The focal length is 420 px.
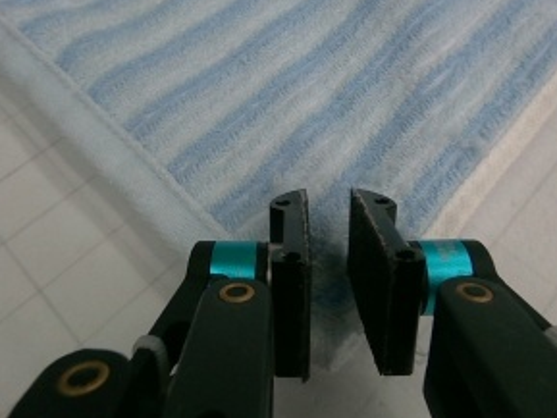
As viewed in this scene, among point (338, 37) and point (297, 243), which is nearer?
point (297, 243)

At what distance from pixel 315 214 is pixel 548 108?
92 mm

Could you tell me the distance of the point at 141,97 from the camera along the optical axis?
0.448 ft

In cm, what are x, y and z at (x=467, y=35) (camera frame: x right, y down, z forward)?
(6.8, -6.2, 14.9)

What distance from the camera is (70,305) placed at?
107 mm

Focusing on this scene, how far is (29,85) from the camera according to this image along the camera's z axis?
0.141m

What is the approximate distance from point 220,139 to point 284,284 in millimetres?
71

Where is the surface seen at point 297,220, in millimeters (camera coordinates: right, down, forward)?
(4, 2, 84)

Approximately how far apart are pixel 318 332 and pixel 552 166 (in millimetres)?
91

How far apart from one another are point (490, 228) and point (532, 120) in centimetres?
4.4

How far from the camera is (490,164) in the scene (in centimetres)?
12.5

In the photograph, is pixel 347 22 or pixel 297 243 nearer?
pixel 297 243

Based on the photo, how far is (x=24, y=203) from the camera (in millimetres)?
121

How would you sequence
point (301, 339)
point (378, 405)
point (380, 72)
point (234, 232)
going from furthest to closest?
point (380, 72) → point (234, 232) → point (378, 405) → point (301, 339)

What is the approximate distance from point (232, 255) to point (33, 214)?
0.235 feet

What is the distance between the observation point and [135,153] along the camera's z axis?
12.7cm

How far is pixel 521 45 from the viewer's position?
0.147 m

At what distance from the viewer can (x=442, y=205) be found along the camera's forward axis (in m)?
0.119

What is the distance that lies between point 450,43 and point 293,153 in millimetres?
72

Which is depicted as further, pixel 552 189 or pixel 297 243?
pixel 552 189

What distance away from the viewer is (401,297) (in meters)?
0.073

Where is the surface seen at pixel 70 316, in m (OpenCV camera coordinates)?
(-0.053, 0.027, 0.106)

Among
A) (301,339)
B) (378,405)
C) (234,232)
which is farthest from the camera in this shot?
(234,232)
